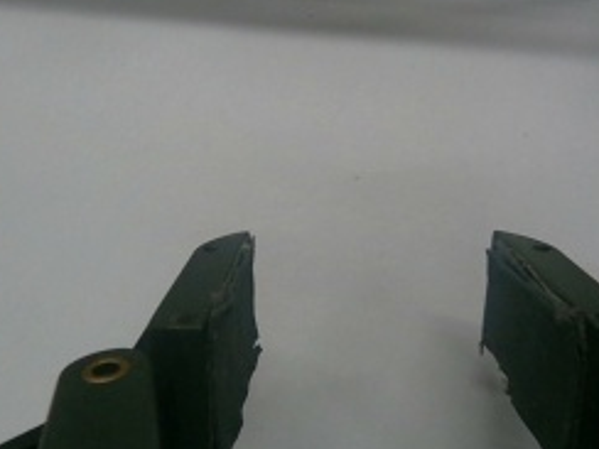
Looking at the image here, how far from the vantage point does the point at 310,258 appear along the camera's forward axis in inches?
5.50

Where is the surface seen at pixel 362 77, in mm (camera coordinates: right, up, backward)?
(21, 49, -179)

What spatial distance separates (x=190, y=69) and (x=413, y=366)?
137mm

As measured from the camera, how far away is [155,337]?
70 mm

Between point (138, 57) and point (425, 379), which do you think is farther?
point (138, 57)

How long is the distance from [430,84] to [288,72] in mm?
50

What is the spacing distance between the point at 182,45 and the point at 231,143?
6.3 cm

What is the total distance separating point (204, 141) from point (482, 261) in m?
0.095

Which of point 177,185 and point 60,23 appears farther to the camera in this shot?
point 60,23

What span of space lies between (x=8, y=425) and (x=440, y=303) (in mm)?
105

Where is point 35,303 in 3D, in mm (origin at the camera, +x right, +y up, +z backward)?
(-72, -22, -148)

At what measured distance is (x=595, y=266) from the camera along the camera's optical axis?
0.123 metres

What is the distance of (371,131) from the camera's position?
163mm

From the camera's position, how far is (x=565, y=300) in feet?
0.233

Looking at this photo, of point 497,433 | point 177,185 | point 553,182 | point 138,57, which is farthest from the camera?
point 138,57

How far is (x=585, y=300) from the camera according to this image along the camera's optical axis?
0.231ft

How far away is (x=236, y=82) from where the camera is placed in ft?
0.623

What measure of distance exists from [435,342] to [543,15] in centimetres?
12.8

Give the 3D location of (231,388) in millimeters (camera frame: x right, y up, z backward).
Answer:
(-10, -24, -79)

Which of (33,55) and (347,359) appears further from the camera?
(33,55)

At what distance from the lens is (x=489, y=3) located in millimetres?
191

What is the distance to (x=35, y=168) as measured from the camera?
182 mm

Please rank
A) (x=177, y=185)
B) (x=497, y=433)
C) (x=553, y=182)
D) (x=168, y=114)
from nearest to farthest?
1. (x=497, y=433)
2. (x=553, y=182)
3. (x=177, y=185)
4. (x=168, y=114)
